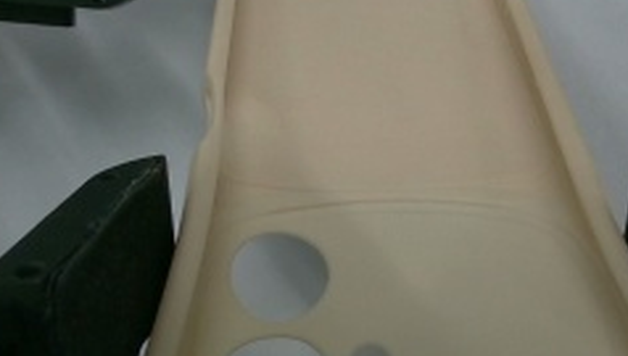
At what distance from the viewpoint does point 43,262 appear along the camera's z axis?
64 mm

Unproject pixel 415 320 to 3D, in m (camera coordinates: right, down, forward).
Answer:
(0.015, 0.021, 0.085)

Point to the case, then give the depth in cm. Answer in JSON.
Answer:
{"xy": [370, 138], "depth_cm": 11.2}

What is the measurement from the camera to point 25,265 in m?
0.063

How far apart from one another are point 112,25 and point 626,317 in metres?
0.178

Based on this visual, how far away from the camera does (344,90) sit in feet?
0.412

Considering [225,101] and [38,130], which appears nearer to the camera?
[225,101]

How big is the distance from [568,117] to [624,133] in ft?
0.161

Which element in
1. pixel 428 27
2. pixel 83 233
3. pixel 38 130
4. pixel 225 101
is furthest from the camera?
pixel 38 130

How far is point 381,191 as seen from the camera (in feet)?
0.328

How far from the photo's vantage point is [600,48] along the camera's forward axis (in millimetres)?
158

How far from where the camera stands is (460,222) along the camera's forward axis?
95 millimetres

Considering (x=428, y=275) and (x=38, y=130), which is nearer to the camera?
(x=428, y=275)

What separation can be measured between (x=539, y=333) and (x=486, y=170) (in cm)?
3.2

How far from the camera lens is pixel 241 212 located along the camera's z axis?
9.7cm

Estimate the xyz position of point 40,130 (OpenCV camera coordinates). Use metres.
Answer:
(-0.085, -0.015, 0.183)

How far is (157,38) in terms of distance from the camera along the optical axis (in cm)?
19.1

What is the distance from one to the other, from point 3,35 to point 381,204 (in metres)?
0.169
